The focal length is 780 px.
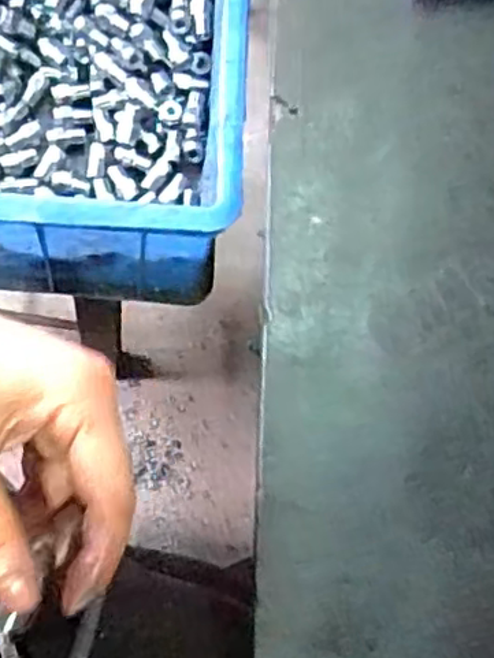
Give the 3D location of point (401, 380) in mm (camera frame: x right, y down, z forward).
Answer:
(71, 24, 356)

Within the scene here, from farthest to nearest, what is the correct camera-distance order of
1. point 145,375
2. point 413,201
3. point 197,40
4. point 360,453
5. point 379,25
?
point 145,375 > point 197,40 > point 379,25 > point 413,201 > point 360,453

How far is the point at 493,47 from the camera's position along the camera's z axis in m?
0.43

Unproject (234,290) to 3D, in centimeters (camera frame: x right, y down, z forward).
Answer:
(-1.6, -4.7, 98.4)

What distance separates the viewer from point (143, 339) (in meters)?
0.96

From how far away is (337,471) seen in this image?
337 mm

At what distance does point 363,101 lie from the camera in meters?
0.41

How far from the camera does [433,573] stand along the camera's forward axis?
32.4cm

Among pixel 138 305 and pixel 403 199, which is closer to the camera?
pixel 403 199

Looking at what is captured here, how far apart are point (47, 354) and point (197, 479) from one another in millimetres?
682

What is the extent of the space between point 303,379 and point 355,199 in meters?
0.10

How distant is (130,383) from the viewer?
0.94 metres

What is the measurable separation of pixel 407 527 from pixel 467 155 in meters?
0.19

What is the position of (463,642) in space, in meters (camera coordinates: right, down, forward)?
(0.090, 0.130, 0.315)

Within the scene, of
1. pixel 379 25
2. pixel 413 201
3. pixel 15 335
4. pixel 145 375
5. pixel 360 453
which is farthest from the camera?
pixel 145 375

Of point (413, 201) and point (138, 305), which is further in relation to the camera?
point (138, 305)

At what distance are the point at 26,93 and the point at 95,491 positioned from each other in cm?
45.2

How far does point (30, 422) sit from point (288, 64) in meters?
0.26

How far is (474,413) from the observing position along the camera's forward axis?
35.4 cm

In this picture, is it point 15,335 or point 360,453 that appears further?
point 360,453

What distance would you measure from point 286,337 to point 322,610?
0.12 metres

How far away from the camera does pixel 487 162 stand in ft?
1.33

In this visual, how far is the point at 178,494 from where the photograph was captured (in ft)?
2.93
